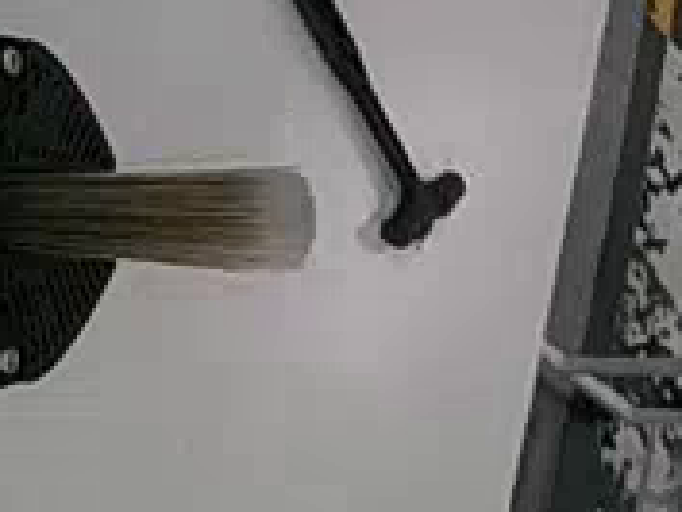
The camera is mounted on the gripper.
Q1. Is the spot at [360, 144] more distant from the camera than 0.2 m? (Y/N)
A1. Y

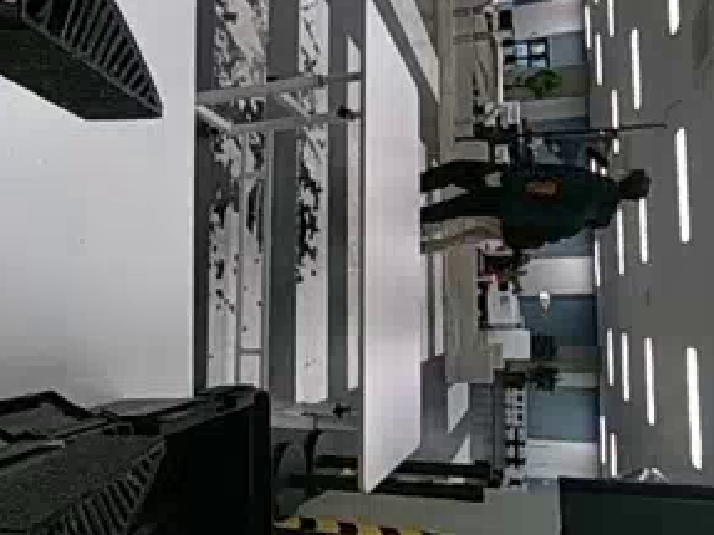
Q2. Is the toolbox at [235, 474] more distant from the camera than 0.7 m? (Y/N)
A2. N

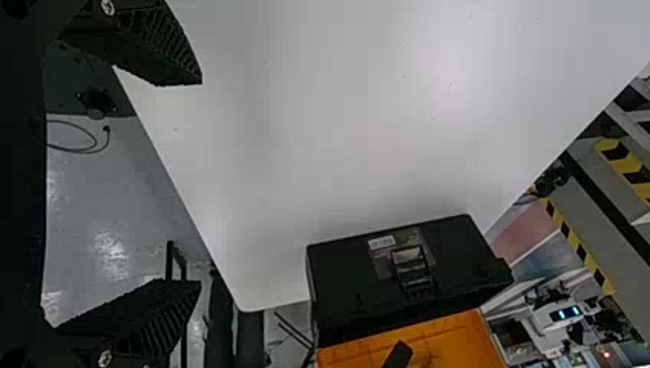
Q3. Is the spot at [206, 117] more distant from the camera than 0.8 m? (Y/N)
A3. N

